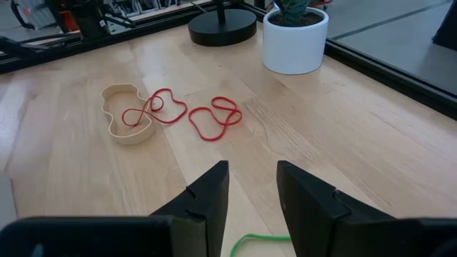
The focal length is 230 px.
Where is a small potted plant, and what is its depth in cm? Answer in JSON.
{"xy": [295, 22], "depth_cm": 34.7}
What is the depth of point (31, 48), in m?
0.50
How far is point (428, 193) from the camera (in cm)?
20.4
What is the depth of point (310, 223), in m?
0.07
